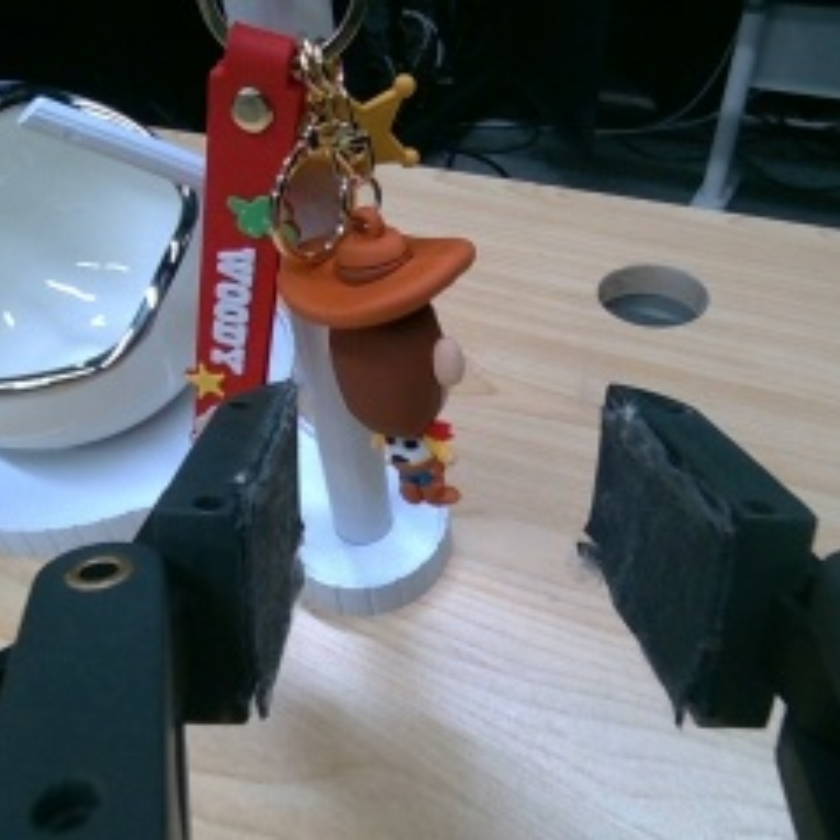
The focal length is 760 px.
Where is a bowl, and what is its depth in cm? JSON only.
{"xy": [15, 253], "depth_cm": 31.5}
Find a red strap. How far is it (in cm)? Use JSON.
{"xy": [246, 152], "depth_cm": 14.5}
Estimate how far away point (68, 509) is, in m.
0.28
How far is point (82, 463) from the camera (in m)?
0.29
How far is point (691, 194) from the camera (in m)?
1.61
